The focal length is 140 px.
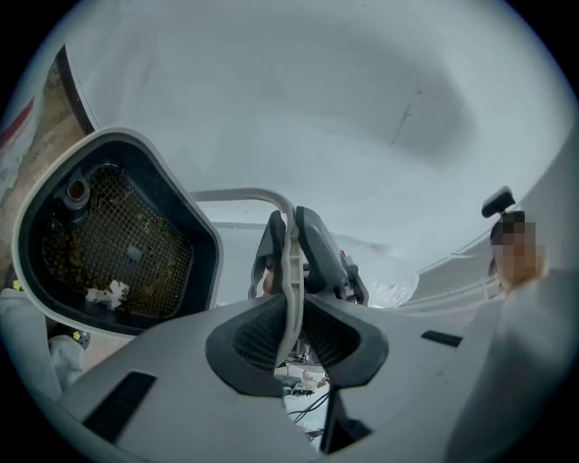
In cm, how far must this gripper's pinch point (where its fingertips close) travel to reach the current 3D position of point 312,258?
3.2

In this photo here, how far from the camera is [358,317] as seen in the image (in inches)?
2.62

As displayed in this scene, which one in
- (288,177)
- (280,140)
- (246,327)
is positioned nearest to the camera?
(246,327)

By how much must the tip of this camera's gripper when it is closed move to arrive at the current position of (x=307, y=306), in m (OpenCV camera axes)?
(0.004, 0.004, -0.014)

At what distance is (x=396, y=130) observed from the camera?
0.19 metres

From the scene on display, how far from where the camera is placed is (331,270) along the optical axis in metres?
0.12

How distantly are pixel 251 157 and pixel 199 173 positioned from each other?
164mm

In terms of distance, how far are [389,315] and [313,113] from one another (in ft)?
0.95

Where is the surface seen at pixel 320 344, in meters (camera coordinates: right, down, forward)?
(0.021, 0.082, 0.081)

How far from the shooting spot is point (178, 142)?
23.4 cm

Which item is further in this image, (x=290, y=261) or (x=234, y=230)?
(x=234, y=230)

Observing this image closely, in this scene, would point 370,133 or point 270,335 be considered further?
point 370,133

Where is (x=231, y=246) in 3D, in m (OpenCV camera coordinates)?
(-0.228, 0.061, 0.487)

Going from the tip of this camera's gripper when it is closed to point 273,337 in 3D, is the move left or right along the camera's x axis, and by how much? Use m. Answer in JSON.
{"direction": "left", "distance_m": 0.022}

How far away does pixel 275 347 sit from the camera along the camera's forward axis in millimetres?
88

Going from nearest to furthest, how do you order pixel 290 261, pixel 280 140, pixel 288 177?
1. pixel 290 261
2. pixel 280 140
3. pixel 288 177

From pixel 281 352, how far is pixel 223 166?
37.1 centimetres

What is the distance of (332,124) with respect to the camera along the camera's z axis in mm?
209

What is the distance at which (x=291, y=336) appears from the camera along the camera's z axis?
0.09m

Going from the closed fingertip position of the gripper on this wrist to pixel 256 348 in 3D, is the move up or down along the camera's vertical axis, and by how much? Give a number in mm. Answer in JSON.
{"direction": "down", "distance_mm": 22}

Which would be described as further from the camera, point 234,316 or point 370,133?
point 370,133

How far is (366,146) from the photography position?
0.777ft

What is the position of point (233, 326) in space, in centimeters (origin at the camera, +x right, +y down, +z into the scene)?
(-3.1, 5.1, 6.0)

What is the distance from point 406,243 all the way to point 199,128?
3.013 feet

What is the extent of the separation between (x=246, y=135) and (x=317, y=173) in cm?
17.9

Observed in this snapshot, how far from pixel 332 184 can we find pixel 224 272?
0.44m

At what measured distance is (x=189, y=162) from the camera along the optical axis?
28.3 cm
